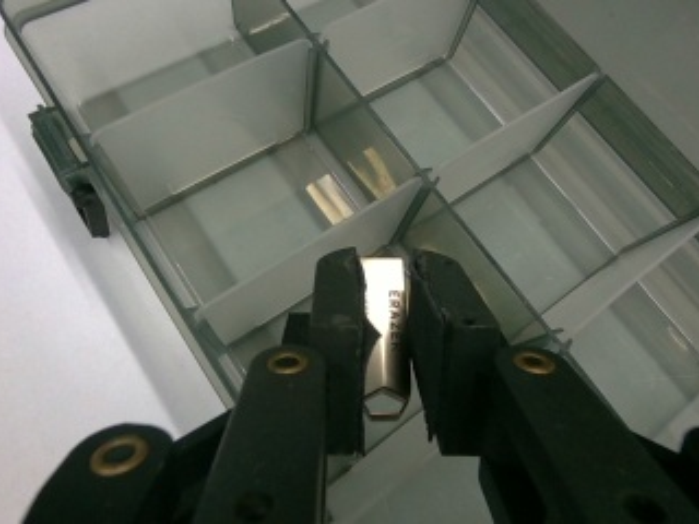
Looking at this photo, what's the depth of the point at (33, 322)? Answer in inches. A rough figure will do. In this image, the depth of the point at (33, 322) is roughly 5 inches.
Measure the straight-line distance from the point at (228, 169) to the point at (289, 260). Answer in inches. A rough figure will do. The point at (289, 260) lies at a distance from the point at (228, 169) of about 3 inches.
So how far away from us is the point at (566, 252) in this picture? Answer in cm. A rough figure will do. The point at (566, 252) is at a depth of 16 centimeters.
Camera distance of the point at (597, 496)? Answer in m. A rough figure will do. The distance between the lens and the point at (597, 496) is 0.04 meters.
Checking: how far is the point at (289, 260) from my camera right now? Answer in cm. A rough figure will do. Looking through the camera, the point at (289, 260) is about 10 centimeters away.
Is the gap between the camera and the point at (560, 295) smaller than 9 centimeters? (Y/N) N
